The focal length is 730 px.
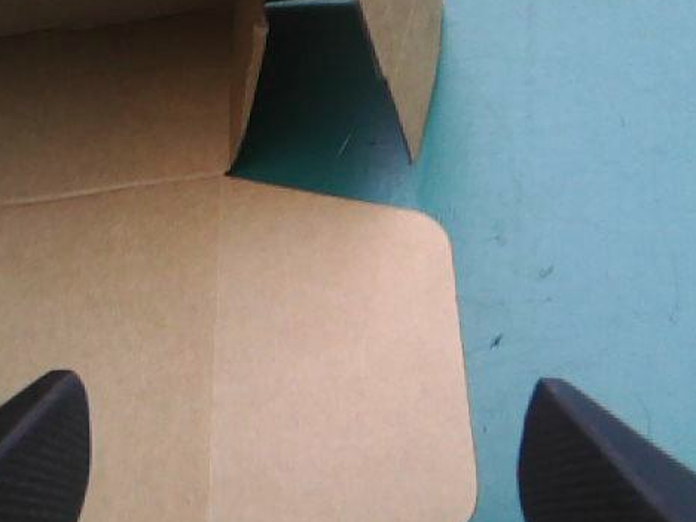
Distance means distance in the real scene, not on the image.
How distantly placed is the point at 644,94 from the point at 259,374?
0.630 ft

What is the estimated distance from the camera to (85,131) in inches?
13.43

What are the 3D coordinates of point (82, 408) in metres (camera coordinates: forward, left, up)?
(0.117, 0.043, -0.024)

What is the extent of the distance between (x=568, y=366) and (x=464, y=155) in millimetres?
95

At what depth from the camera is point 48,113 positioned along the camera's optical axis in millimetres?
348

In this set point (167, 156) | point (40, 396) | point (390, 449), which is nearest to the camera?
point (40, 396)

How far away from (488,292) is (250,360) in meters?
0.096

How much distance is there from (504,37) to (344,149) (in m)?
0.087

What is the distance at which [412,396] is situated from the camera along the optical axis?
0.901 feet

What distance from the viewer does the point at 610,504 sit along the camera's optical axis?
9.5 cm

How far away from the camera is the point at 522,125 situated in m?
0.311

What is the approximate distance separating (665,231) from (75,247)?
24.2cm

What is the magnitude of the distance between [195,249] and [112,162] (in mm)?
63

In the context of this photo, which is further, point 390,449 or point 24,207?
point 24,207

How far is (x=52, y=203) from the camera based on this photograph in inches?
12.99

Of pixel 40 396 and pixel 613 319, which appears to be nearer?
pixel 40 396

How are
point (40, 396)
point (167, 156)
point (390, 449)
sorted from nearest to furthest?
point (40, 396) < point (390, 449) < point (167, 156)

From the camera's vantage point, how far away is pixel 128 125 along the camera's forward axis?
339 millimetres

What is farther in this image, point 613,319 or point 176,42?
point 176,42

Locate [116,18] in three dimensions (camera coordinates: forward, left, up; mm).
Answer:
(352, 114, 119)

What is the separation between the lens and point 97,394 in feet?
0.964

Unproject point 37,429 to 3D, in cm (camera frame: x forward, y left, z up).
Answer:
(9.8, 4.2, -2.3)

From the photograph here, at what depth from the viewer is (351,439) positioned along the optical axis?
272 mm
